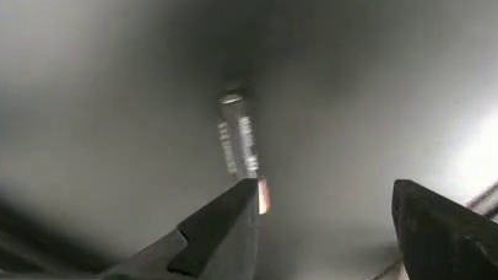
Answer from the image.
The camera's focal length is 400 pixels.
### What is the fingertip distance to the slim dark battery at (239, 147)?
The gap is 5.5 cm.

